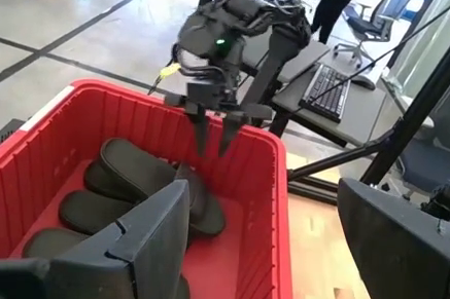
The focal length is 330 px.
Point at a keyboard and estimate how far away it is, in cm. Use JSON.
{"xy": [327, 106], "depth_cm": 118.8}
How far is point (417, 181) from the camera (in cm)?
178.5
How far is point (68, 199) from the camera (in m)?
0.626
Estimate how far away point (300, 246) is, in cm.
75.8
